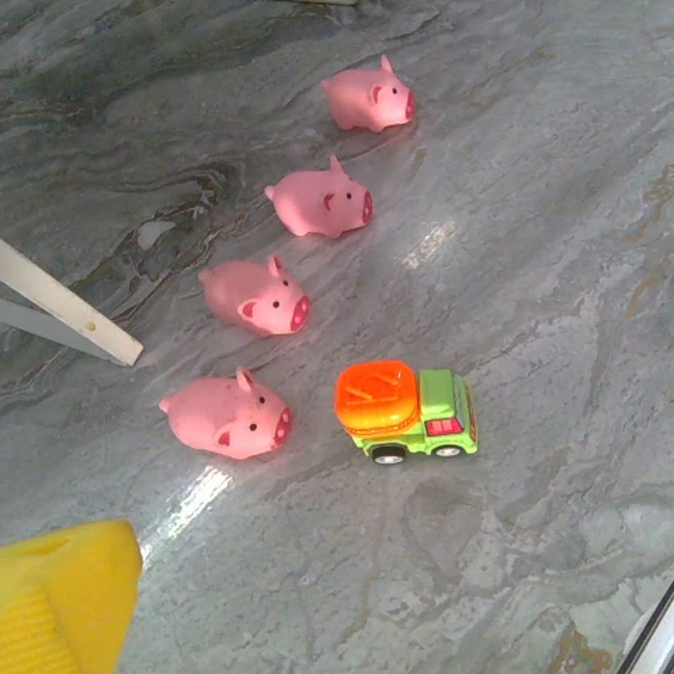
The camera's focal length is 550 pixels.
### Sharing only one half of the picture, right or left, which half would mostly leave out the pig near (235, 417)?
right

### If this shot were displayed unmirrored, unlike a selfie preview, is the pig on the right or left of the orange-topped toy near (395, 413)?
left

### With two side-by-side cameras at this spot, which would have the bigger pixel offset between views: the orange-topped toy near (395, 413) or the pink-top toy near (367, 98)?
the orange-topped toy

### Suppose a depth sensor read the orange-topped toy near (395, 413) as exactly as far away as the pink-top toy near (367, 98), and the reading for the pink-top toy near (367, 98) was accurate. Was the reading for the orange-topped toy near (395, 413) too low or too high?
too high

